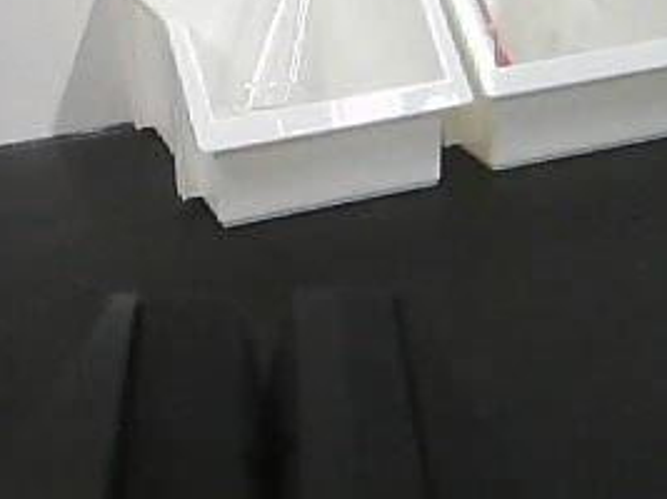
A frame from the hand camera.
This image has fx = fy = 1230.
Query: Do you think the spot at (316, 305) or the spot at (550, 480) is closer to the camera?
1. the spot at (316, 305)
2. the spot at (550, 480)
Result: 1.
Query: How far does the spot at (535, 198) lie from the point of view of this shot?
1. 1.258 m
2. 0.361 m
3. 0.674 m
Result: 3.
Query: Tell me if the spot at (573, 485) is beyond 0.7 m from the camera.
1. No
2. Yes
Result: 1.
